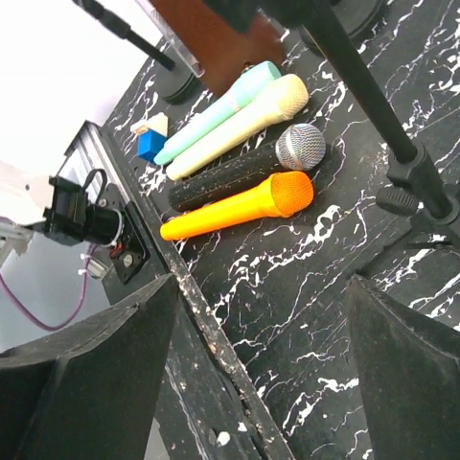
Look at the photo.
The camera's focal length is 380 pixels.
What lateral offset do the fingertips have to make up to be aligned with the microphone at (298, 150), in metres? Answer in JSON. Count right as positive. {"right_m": 0.037}
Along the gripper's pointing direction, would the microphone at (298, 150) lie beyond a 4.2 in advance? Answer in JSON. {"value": true}
